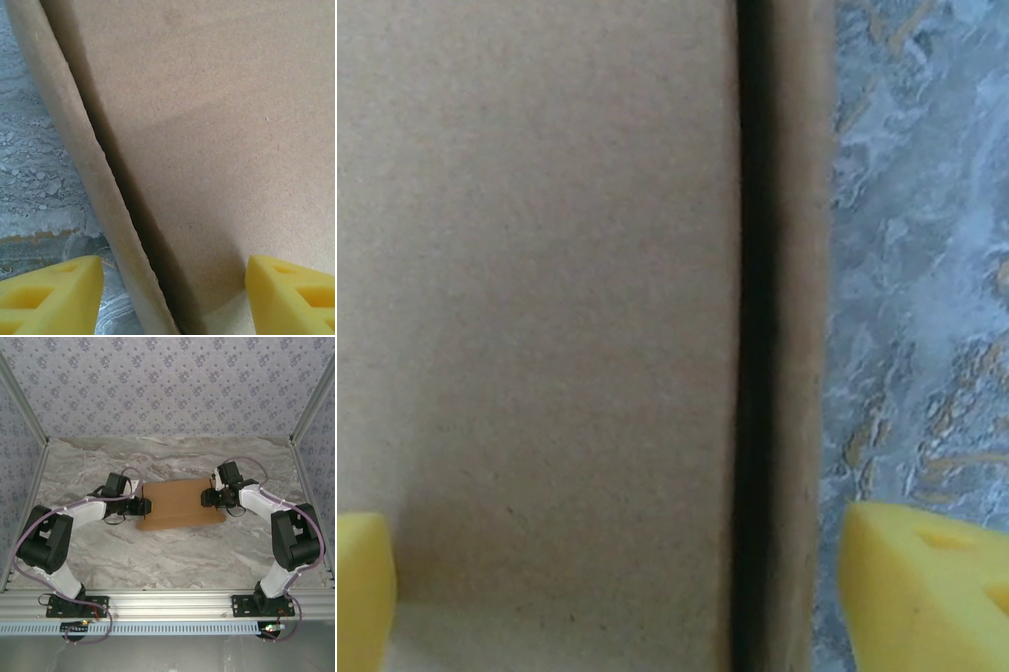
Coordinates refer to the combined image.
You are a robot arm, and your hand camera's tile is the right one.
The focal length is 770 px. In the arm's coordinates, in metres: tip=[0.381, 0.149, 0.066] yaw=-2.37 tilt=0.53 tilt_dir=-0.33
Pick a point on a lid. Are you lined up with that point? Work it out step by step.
Lid: at (369, 175)
Where the gripper would land: (614, 543)
Offset right in the image ≈ -0.030 m
Offset up in the image ≈ 0.047 m
Image right, in the arm's axes = (cos(yaw), sin(yaw)) = (cos(-2.37), sin(-2.37)) = (-0.717, -0.697)
Image up, in the arm's axes = (-sin(yaw), cos(yaw)) = (0.697, -0.717)
Move = offset right · image right + offset up · image up = -0.030 · (-0.717, -0.697) + 0.047 · (0.697, -0.717) = (0.054, -0.013) m
New position = tip + move = (0.381, 0.149) + (0.054, -0.013) = (0.435, 0.136) m
Distance to move = √(0.054² + (-0.013)²) = 0.056 m
Lined up (within 0.02 m)? 0.056 ≥ 0.02, so no
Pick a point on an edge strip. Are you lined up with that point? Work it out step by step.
Edge strip: at (811, 175)
Where the gripper would land: (614, 543)
Offset right in the image ≈ 0.025 m
Offset up in the image ≈ 0.044 m
Image right, in the arm's axes = (cos(yaw), sin(yaw)) = (cos(-2.37), sin(-2.37)) = (-0.717, -0.697)
Image up, in the arm's axes = (-sin(yaw), cos(yaw)) = (0.697, -0.717)
Move = offset right · image right + offset up · image up = 0.025 · (-0.717, -0.697) + 0.044 · (0.697, -0.717) = (0.013, -0.049) m
New position = tip + move = (0.381, 0.149) + (0.013, -0.049) = (0.394, 0.100) m
Distance to move = √(0.013² + (-0.049)²) = 0.051 m
Lined up (within 0.02 m)? 0.051 ≥ 0.02, so no
